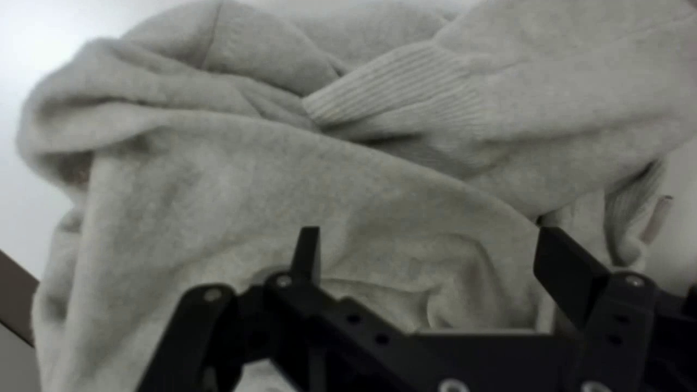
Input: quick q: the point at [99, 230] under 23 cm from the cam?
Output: Yes
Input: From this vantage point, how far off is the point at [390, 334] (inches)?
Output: I'd say 3.4 in.
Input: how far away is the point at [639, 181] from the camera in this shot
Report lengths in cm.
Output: Roughly 21.0 cm from the viewpoint.
